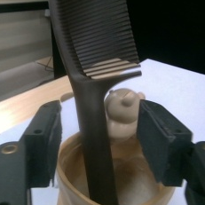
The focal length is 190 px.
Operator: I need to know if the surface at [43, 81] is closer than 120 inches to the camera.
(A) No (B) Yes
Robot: (B) Yes
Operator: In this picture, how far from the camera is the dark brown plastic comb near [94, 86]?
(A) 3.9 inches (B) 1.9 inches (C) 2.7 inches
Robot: (A) 3.9 inches
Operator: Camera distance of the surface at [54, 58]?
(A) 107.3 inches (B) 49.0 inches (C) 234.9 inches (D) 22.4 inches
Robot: (B) 49.0 inches
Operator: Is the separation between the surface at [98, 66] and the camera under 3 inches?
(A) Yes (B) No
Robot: (B) No
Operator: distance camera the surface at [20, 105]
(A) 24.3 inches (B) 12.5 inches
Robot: (B) 12.5 inches
